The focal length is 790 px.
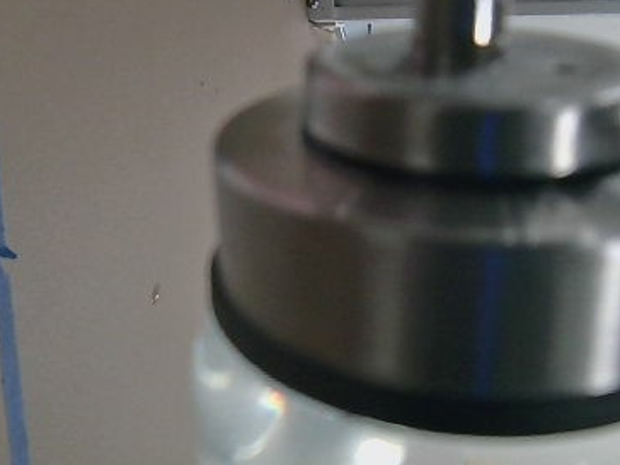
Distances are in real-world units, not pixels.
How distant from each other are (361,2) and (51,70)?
0.338 m

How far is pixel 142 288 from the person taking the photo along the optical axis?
0.400 metres

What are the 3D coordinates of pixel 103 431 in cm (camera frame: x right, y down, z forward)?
(-9.6, 9.3, 36.9)

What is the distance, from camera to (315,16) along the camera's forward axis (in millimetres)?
621

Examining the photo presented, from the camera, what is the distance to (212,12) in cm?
46.5

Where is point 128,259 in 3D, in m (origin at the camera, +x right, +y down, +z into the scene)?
(-0.087, 0.013, 0.385)

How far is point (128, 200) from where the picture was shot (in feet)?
1.257

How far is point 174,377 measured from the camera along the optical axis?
1.434ft

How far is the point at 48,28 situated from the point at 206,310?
0.203 metres

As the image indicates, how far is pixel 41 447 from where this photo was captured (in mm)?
324

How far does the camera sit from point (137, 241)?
39.2 cm

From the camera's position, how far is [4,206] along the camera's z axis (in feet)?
0.973

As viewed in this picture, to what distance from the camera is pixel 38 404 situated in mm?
321

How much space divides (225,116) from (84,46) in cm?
15.3

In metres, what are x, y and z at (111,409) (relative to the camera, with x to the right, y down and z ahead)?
(-0.093, 0.084, 0.375)
